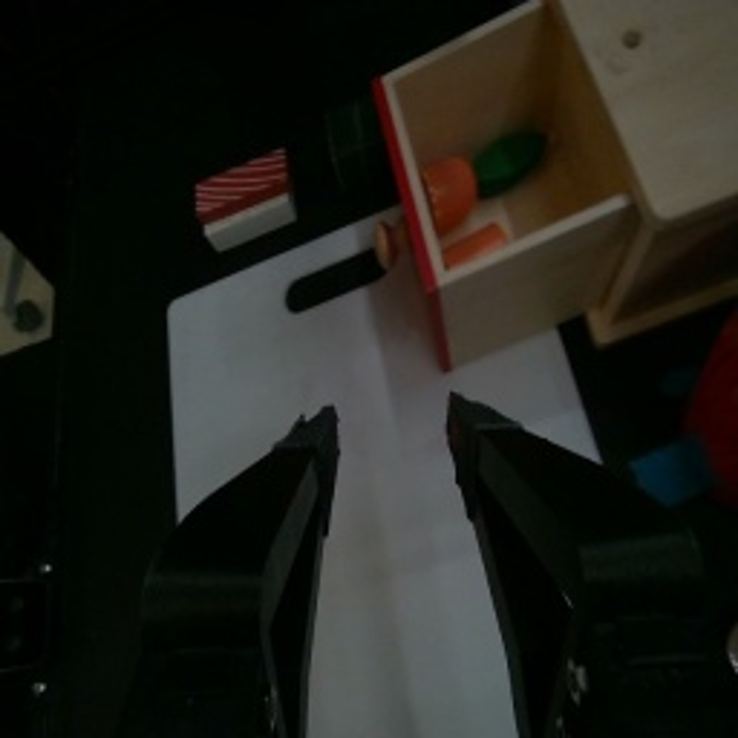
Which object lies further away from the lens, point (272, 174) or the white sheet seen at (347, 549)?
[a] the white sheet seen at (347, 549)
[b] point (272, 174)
[b] point (272, 174)
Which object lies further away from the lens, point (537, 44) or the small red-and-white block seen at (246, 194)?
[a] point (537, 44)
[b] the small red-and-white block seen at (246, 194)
[b] the small red-and-white block seen at (246, 194)
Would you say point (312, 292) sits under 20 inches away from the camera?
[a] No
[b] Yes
[b] Yes
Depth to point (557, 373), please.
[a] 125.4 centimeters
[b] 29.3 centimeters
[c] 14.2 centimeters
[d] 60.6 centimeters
[b] 29.3 centimeters
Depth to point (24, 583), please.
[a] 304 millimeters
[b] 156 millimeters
[a] 304 millimeters
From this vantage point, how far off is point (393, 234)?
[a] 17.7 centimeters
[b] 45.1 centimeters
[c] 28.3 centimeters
[c] 28.3 centimeters
